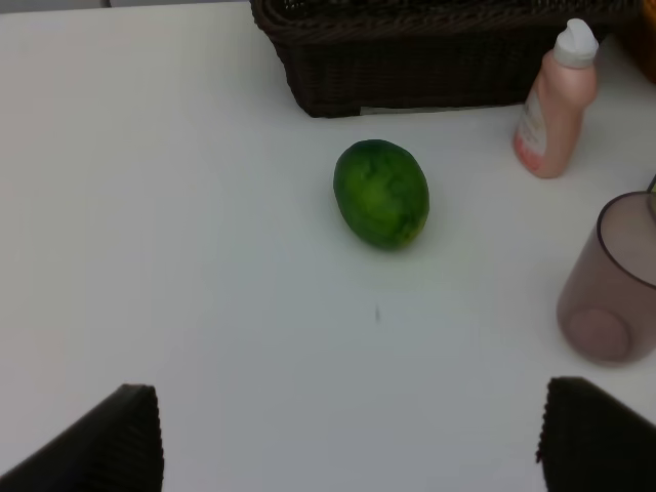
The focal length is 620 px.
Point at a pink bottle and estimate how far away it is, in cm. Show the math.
Position in the image: (556, 109)
Endpoints: (530, 173), (589, 26)
Span in pixels = √((589 − 530)² + (173 − 26)²) = 158 px
Real span ≈ 11.7 cm
Distance from the camera = focal length × real span / span in pixels = 620 × 11.7 / 158 = 45.9 cm
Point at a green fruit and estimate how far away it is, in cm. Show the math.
Position in the image: (380, 195)
Endpoints: (364, 141), (400, 248)
Span in pixels = √((400 − 364)² + (248 − 141)²) = 113 px
Real span ≈ 8.2 cm
Distance from the camera = focal length × real span / span in pixels = 620 × 8.2 / 113 = 45.0 cm
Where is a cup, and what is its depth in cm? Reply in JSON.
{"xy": [613, 281], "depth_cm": 33.5}
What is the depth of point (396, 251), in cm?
45.3
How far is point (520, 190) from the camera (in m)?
0.488
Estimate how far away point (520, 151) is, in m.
0.494
